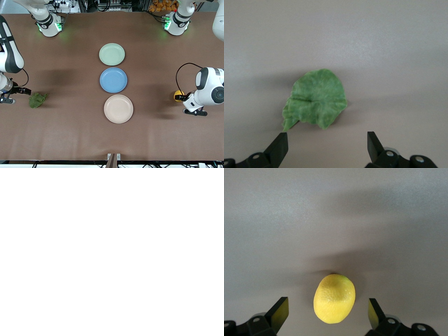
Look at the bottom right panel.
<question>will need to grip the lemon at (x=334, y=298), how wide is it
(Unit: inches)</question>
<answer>Close to 2.3 inches.</answer>
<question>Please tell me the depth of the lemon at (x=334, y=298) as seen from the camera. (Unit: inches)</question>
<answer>That's 7.3 inches.</answer>
